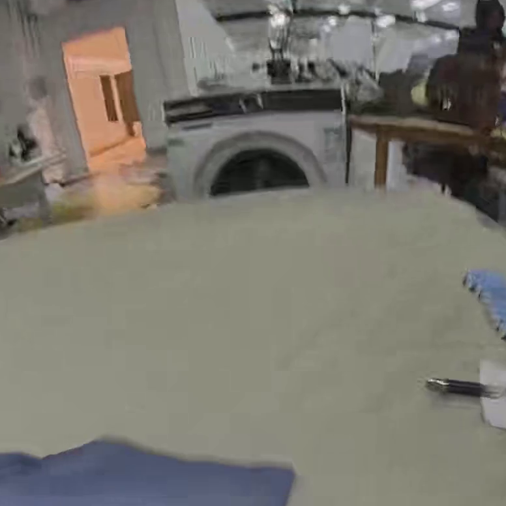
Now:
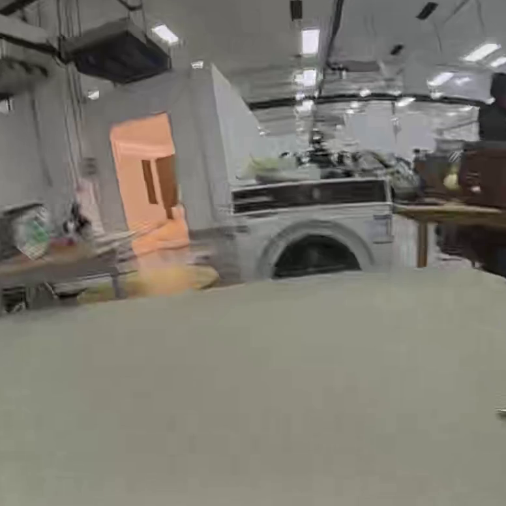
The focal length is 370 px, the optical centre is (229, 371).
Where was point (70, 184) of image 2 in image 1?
[20, 107]
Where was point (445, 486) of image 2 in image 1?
[330, 497]
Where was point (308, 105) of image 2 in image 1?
[281, 19]
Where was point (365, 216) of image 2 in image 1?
[315, 127]
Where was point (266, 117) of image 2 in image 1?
[235, 30]
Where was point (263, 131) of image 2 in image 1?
[232, 44]
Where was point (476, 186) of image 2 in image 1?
[448, 101]
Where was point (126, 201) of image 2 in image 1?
[81, 120]
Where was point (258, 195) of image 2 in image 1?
[194, 104]
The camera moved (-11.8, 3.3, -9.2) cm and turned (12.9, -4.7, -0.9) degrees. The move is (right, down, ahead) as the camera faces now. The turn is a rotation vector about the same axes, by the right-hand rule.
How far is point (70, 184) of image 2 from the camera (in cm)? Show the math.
Match in image 1: (20, 107)
Lens distortion: too large to triangulate
Depth ~ 521.0 cm
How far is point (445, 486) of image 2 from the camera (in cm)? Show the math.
Match in image 1: (330, 497)
Lens distortion: too large to triangulate
Depth ~ 30.8 cm
